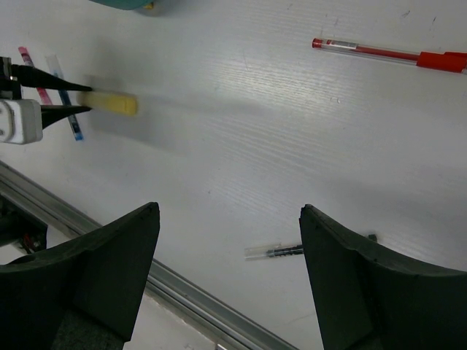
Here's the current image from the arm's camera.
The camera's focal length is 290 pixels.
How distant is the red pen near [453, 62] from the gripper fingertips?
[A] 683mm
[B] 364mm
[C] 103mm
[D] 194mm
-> D
